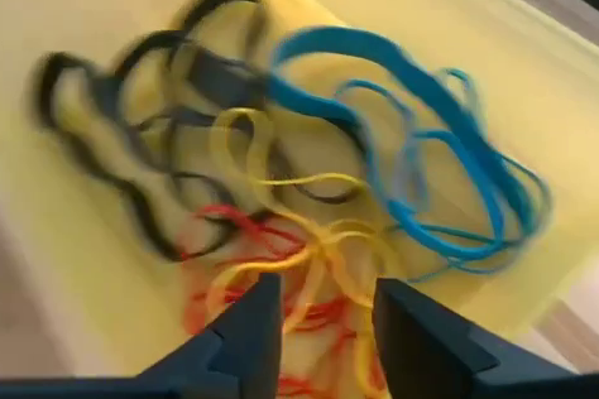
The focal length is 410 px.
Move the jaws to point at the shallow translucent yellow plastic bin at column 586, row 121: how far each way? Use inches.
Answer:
right by 4.9, up by 1.3
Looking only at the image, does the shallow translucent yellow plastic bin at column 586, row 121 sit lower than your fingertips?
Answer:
no
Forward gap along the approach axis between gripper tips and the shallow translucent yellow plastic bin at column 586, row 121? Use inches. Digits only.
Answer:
3.8
